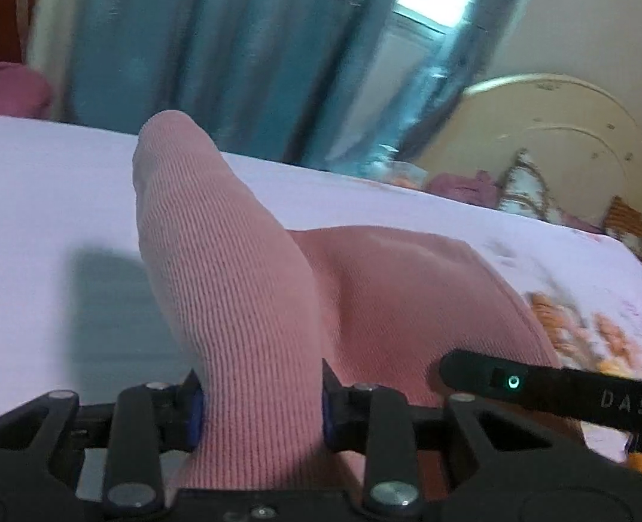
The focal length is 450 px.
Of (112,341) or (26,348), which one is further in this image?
(112,341)

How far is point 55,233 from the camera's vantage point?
0.303m

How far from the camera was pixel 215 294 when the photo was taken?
127 millimetres

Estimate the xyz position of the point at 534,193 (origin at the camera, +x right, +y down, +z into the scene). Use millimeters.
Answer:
(856, -265, 1612)

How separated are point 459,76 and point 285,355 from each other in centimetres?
148.3

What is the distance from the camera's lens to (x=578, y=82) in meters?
1.529

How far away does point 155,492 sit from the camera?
0.058 m

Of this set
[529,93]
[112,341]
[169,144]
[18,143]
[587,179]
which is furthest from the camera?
[587,179]

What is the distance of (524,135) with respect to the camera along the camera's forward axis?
5.373ft

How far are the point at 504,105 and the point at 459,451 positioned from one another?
1727 mm

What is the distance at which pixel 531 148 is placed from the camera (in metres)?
1.677

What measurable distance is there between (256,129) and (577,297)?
1076 mm

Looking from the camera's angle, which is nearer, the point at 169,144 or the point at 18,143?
the point at 169,144

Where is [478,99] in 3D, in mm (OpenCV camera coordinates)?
(597, -590, 1498)

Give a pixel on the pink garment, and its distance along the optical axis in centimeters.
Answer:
[227,287], 12.8 centimeters

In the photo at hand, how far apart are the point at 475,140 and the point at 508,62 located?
13.79 inches

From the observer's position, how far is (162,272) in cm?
13.8

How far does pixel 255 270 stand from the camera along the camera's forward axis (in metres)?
0.134
